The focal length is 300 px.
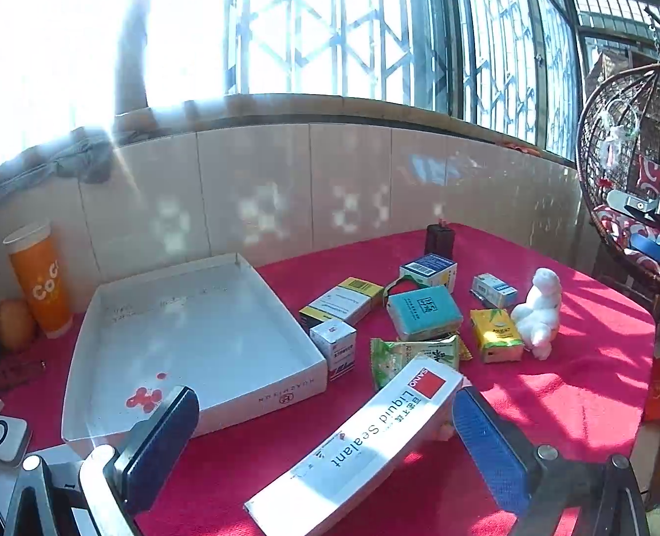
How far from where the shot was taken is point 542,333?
27.3cm

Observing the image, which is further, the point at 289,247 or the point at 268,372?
the point at 289,247

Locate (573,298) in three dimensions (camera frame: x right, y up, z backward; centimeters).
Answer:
(45.5, -4.2, -43.0)

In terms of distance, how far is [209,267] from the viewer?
48.0cm

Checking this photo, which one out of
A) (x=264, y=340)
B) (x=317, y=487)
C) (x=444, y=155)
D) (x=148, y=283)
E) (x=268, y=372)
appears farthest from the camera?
(x=444, y=155)

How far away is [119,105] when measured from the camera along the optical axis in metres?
0.420

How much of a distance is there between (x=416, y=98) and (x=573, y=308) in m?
0.774

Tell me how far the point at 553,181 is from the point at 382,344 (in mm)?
1559

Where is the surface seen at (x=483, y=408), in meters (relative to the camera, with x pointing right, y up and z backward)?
(0.052, -0.045, -0.084)

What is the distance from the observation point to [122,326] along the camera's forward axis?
35.8 centimetres

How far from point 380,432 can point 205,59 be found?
0.725 metres

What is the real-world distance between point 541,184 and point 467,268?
3.284ft

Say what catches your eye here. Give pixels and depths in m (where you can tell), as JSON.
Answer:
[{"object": "empty white tray", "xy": [192, 344], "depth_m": 0.336}, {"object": "green packet", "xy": [406, 355]}, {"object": "yellow pack", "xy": [495, 335], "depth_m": 0.308}, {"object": "teal box", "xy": [422, 312], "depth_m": 0.312}, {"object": "black box", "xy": [438, 240], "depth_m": 0.532}, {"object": "white plush toy", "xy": [539, 312], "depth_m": 0.294}]

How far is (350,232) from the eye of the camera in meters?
0.636

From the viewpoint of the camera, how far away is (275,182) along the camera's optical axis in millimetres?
516

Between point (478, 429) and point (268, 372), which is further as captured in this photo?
point (268, 372)

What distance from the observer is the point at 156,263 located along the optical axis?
442 millimetres

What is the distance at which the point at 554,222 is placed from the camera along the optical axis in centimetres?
137.0
